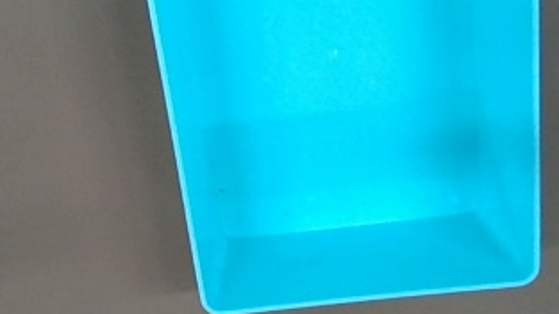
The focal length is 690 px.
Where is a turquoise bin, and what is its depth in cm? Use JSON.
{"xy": [350, 52], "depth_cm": 53.8}
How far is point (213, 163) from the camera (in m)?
0.571
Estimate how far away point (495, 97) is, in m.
0.500
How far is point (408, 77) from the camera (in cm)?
54.2
